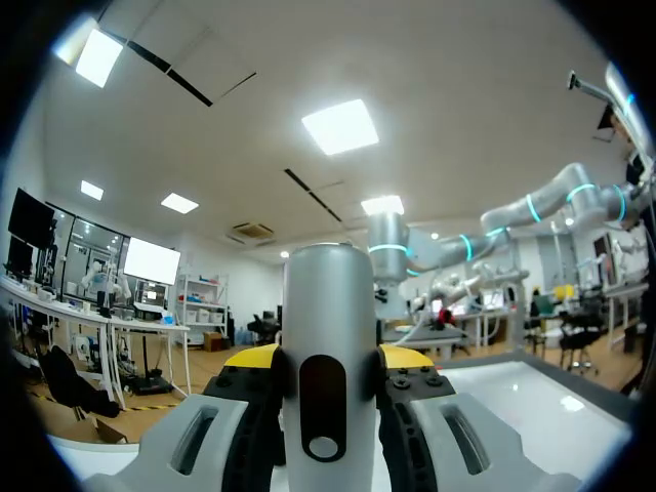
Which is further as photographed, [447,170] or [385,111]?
[447,170]

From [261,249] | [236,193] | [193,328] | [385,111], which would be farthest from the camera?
[261,249]

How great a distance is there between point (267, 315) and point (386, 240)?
5702 mm

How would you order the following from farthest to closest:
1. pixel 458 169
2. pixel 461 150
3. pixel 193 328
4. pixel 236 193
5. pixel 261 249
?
pixel 261 249 > pixel 193 328 > pixel 236 193 > pixel 458 169 > pixel 461 150

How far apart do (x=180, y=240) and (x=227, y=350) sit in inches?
103.91

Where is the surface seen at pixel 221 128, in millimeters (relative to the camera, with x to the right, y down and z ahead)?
(-1147, -1289, 1753)

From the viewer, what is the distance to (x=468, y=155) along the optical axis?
2084mm

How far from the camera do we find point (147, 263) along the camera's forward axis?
4.941 ft

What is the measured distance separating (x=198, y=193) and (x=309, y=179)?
178.6cm

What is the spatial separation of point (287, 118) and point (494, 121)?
2.148 meters

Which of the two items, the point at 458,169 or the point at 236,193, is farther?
the point at 236,193

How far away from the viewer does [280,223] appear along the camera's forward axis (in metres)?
4.086

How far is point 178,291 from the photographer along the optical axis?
12.371ft

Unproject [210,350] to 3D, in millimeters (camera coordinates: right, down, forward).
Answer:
(-2432, 1915, 3511)

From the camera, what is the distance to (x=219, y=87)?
1.262m

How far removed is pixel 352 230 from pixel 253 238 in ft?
7.257

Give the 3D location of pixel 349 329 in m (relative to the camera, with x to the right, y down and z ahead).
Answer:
(0.007, 0.032, 0.088)

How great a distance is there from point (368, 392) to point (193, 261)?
5172 millimetres

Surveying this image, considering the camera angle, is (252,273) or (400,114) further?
(252,273)

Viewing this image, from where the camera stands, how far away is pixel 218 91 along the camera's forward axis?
1301 millimetres

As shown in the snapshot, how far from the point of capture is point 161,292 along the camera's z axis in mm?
1640

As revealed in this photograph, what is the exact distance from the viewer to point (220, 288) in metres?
4.629

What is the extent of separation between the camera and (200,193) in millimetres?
2833
